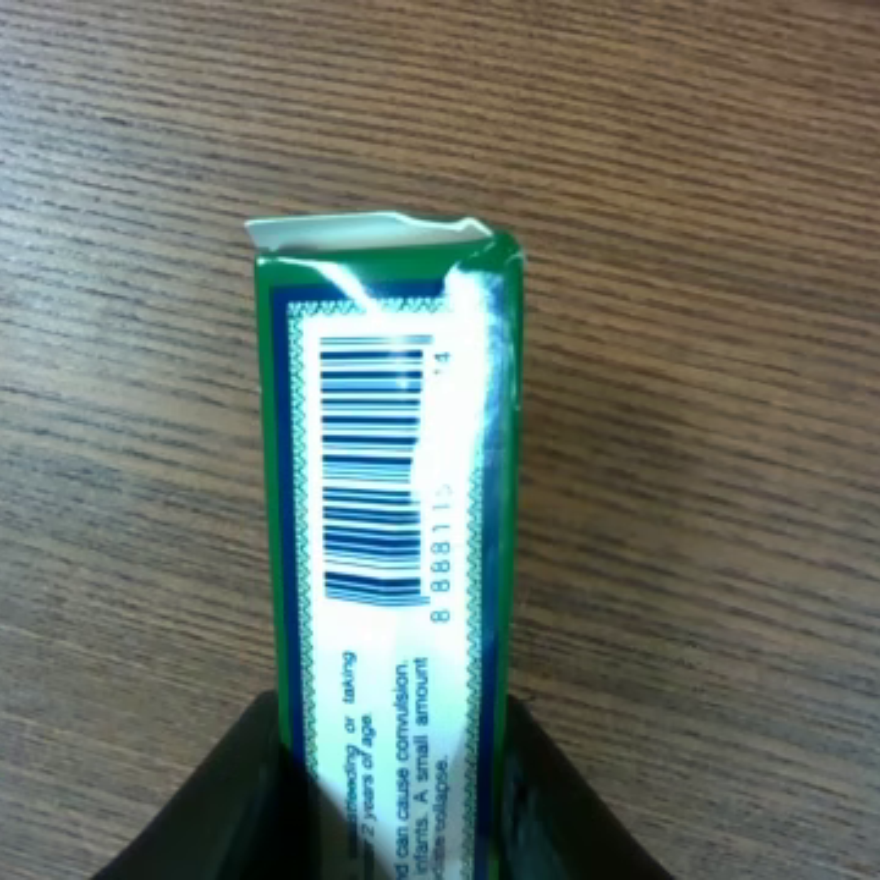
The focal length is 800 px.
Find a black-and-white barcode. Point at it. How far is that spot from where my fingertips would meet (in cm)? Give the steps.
Where the fingertips would meet: pixel (386, 729), depth ~ 9.5 cm
Black-and-white barcode: pixel (372, 365), depth ~ 6.5 cm
Forward = object depth - fingertip depth = 6.5 - 9.5 = -3.0 cm
Right of the fingertips ~ -0.1 cm
Down from the fingertips ~ -4.1 cm
Straight-line distance = sqrt(forward**2 + right**2 + down**2) = sqrt((-3.0)**2 + (-0.1)**2 + (-4.1)**2) = 5.1 cm
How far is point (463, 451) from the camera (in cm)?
6.7
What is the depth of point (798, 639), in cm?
12.7
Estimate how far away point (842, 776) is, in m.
0.126
